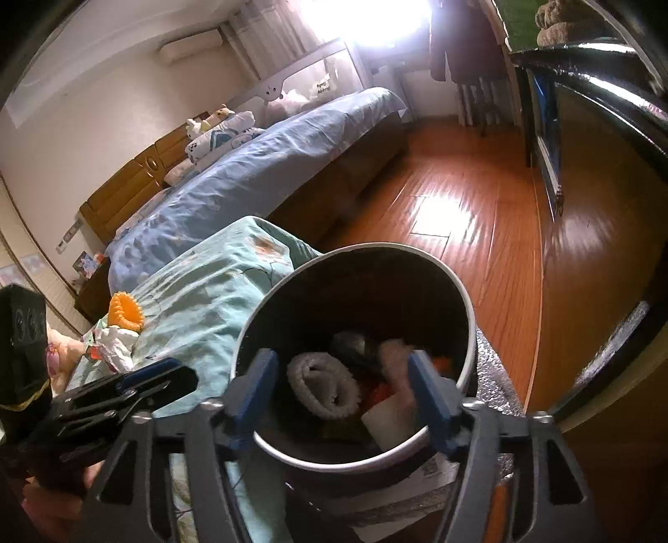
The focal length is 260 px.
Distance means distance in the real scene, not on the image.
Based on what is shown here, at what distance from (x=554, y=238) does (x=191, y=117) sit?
3241 millimetres

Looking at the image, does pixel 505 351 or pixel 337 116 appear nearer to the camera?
pixel 505 351

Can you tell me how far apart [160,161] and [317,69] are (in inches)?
69.16

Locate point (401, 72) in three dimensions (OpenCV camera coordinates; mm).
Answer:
(563, -1940, 1679)

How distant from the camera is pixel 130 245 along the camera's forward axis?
56.4cm

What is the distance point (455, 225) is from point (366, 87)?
1214mm

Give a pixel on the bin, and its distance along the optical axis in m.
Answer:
(468, 318), 0.151 m

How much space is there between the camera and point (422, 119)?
2.006 metres

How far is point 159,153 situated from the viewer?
6.192 ft

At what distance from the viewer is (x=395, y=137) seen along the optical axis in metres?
1.392

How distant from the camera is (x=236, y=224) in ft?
1.252

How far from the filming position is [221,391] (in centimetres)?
18.0

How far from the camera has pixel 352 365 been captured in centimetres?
26.9

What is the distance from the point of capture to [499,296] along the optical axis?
643 mm

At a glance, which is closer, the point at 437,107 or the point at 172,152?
the point at 437,107

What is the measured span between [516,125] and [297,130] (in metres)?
1.806

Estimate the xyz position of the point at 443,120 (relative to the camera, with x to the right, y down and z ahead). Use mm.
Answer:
(964, -1533, 1865)

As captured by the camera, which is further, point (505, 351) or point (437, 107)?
point (437, 107)
